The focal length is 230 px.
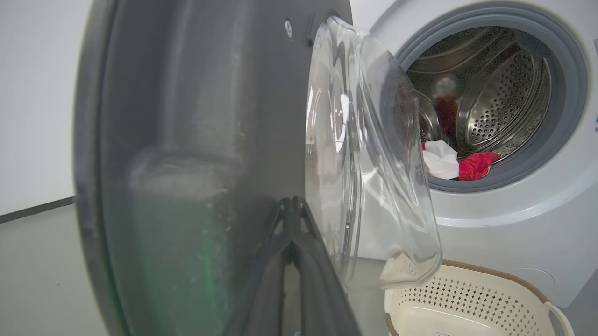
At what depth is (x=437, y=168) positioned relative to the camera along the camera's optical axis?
1.514 feet

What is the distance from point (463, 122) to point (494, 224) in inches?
14.02

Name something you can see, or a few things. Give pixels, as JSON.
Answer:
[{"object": "door", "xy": [186, 139]}, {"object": "white wall", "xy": [32, 94]}]

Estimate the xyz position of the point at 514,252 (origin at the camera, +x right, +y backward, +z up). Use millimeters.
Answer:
(436, -439, -179)

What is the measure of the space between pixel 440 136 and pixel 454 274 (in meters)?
0.415

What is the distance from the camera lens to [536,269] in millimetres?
436

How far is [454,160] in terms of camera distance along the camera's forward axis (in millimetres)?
470

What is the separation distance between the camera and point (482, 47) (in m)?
0.553

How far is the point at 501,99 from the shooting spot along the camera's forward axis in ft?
2.015

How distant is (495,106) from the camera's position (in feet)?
2.058

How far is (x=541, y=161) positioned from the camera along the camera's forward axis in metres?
0.373

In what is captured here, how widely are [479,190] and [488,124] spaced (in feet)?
1.135

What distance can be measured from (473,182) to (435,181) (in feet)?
0.221

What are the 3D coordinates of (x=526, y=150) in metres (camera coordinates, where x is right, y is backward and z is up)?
(0.416, -0.399, 0.026)

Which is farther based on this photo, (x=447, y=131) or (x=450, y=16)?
(x=447, y=131)

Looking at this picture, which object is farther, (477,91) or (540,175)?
(477,91)

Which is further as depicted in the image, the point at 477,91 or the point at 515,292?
the point at 477,91

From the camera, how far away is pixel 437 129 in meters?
0.711
